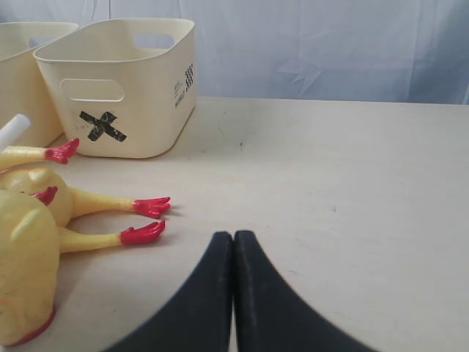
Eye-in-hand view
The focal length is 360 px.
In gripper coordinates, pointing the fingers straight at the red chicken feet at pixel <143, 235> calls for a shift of 0.087 m left and 0.125 m down.
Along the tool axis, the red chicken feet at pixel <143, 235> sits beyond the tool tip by 0.216 m.
